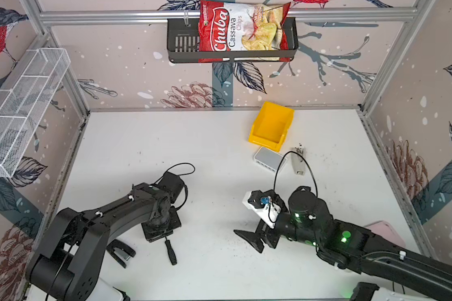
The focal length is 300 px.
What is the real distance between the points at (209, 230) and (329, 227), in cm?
40.3
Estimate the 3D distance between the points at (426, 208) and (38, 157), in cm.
126.2
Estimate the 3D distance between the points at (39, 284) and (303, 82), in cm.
107.6
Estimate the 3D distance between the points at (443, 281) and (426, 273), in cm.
2.2
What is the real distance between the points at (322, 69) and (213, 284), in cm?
85.7
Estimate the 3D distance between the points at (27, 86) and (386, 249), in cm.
98.3
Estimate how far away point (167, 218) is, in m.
0.770
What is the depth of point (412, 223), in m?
0.950
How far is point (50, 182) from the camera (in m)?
1.032
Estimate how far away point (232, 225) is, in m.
0.913
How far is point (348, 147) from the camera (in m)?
1.104
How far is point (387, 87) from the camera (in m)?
1.145
